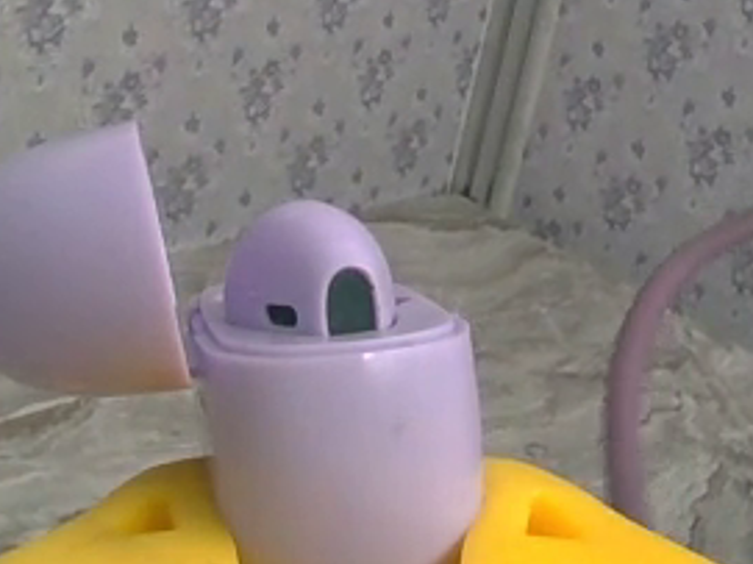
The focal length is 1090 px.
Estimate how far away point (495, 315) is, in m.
0.73
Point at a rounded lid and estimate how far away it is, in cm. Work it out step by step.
Location: (59, 265)
Endpoints: (32, 152), (86, 393)
Apparent size = √((86 − 32)² + (393 − 152)²) = 247 px
Real size ≈ 1.8 cm
Depth = focal length × real size / apparent size = 1090 × 1.8 / 247 = 7.9 cm
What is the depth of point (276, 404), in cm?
7.3
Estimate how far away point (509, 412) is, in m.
0.62
